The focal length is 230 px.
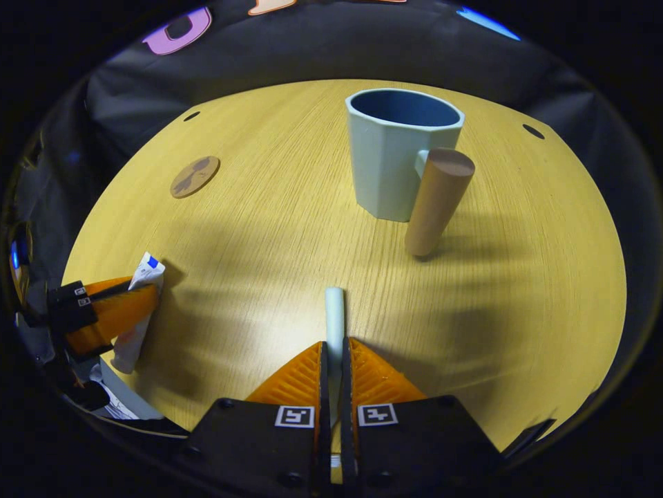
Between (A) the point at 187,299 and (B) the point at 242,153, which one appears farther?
(B) the point at 242,153

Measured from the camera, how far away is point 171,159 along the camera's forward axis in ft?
1.019

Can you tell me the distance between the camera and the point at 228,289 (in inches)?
6.96

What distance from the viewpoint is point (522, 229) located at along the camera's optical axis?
16.3cm

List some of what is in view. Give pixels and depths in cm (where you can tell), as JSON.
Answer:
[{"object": "pale toothbrush handle", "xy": [333, 311], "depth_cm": 14.8}, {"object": "wooden desktop", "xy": [278, 229], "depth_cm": 19.8}, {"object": "coaster", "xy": [195, 176], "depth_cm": 25.9}, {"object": "toothpaste tube", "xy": [132, 345]}, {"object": "pale green cup", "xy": [394, 162], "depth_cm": 12.5}, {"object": "wooden handle", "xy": [437, 200], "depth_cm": 9.6}]

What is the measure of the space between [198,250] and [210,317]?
83 mm

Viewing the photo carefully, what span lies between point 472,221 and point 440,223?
3.73 inches

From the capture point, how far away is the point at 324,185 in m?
0.215

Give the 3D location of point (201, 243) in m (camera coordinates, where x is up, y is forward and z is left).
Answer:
(0.007, 0.204, 0.137)

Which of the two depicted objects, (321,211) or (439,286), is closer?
(439,286)

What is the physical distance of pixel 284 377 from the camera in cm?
9.1

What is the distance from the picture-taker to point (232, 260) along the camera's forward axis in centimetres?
19.0

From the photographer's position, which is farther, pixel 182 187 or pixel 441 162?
pixel 182 187

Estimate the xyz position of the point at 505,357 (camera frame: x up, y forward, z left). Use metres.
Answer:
(-0.100, 0.116, -0.143)

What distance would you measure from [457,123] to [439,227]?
0.252 feet

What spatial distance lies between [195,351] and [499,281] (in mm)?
279

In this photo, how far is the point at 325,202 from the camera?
0.205 metres

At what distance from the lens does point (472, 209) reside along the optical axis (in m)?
0.181
